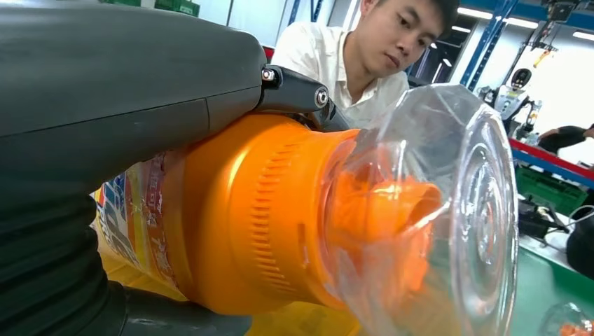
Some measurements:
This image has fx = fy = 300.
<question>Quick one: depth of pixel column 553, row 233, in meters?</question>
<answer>Around 0.710 m</answer>
